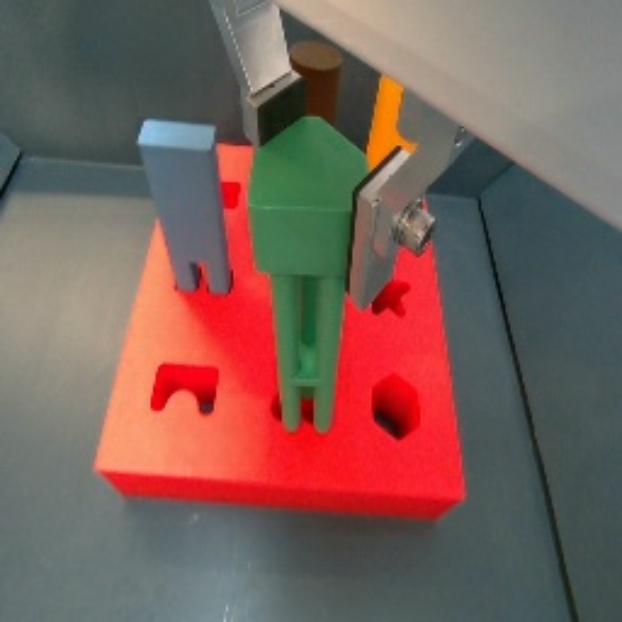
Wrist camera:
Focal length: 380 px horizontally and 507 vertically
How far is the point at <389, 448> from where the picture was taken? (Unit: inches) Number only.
9.6
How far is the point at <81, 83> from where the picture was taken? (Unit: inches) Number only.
13.6
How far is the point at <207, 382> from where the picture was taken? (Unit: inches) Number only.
10.7
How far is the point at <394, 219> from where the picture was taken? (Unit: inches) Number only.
4.4
